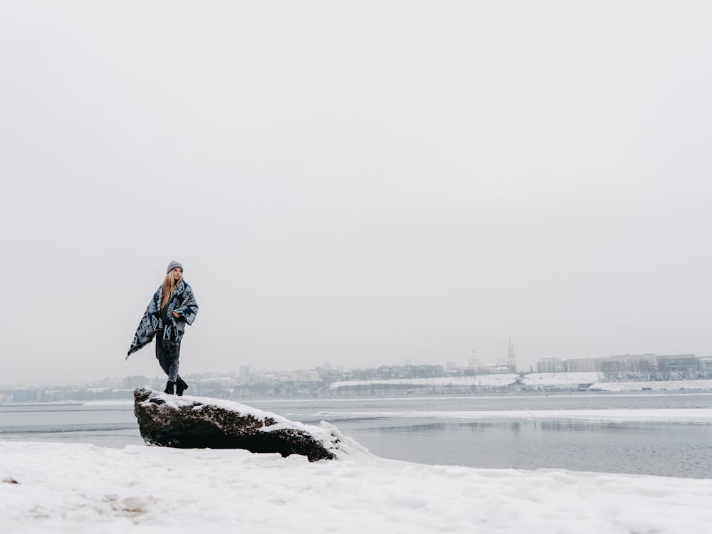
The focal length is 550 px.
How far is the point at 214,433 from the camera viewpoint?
8521 mm

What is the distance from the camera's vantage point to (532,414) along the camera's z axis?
162 ft

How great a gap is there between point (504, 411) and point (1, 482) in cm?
5809

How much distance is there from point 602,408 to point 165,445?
198ft

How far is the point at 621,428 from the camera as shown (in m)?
33.6

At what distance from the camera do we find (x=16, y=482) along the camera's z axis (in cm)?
492

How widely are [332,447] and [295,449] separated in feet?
1.75

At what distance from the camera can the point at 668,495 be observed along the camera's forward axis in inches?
196

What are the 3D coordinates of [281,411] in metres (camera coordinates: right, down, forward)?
(-9.27, 18.04, 68.12)

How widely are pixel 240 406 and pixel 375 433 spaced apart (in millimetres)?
25871

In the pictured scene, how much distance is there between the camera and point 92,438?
32.1 m

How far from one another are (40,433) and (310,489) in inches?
1681

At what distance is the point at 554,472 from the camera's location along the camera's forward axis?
6146 mm

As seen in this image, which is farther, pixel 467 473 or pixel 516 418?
pixel 516 418

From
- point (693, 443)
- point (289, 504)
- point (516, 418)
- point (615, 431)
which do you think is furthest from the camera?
point (516, 418)

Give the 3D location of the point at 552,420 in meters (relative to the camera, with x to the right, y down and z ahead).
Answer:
(15.08, 11.76, 41.95)

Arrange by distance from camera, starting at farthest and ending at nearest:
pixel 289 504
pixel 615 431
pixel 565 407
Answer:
pixel 565 407 → pixel 615 431 → pixel 289 504

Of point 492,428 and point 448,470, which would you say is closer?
point 448,470

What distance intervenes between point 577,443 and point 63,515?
26979 millimetres

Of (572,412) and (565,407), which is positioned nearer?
(572,412)

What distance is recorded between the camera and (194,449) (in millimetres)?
8240

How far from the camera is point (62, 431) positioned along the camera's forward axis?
41700 mm

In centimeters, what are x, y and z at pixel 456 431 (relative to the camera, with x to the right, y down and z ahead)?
(630, 1027, 3425)
